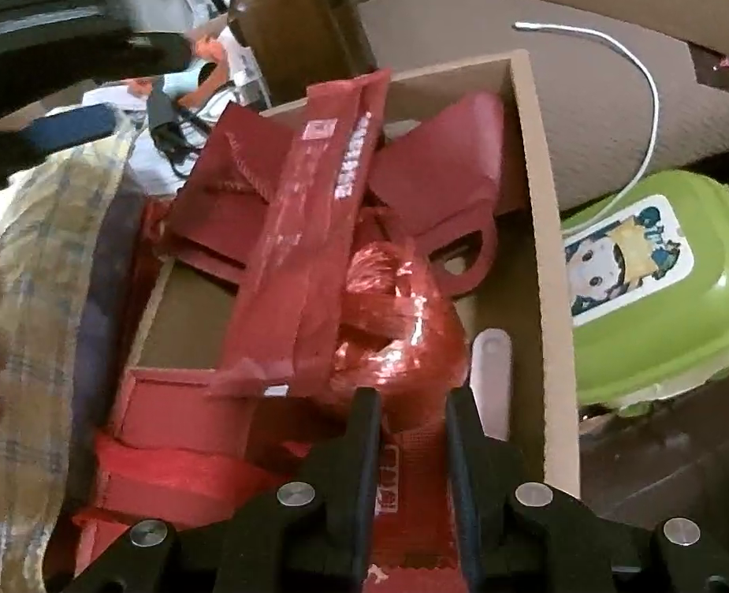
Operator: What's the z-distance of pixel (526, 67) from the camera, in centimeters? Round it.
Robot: Roughly 27 cm from the viewpoint.
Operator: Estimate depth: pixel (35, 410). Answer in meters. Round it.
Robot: It's roughly 0.20 m from the lens.
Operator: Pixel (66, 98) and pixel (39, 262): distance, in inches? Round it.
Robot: Around 28 in.
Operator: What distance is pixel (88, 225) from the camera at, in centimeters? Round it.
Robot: It's about 29 cm away.
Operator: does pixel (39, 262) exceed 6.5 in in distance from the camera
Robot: Yes
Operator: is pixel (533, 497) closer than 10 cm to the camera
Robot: Yes
